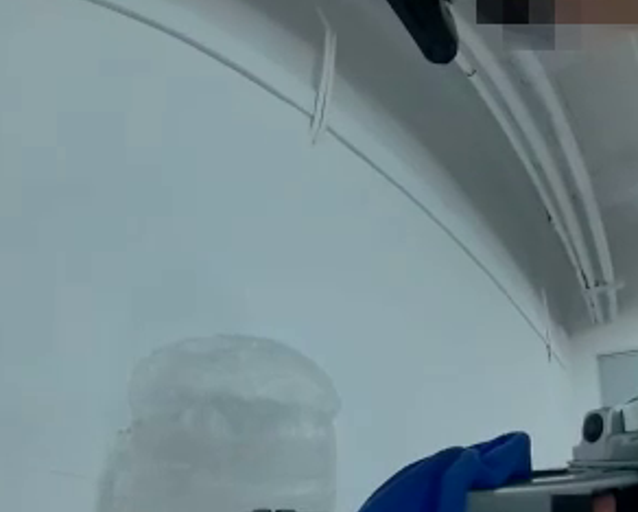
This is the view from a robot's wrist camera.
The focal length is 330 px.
**Question:** Judging from the image, how far is the spot at pixel (433, 276) from the spot at pixel (57, 327) (cm)? Answer in JSON.
**Answer:** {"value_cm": 108.2}

**Question:** whether the spot at pixel (540, 438) is farther from the viewer than the spot at pixel (247, 167)
Answer in JSON.
**Answer:** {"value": true}

**Question:** Depth estimate for the spot at pixel (272, 163), please. [cm] Answer in JSON.
**Answer:** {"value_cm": 77.9}

**Question:** Does the spot at pixel (57, 327) sit beyond the 10 cm mark from the camera? Answer in JSON.
**Answer:** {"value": true}

**Question:** Depth of the spot at pixel (468, 189) from the viewer (cm)? Answer in JSON.
**Answer:** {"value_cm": 181.6}

**Question:** whether the spot at pixel (453, 189) is farther from the viewer than the spot at pixel (433, 276)
Answer in JSON.
**Answer:** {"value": true}

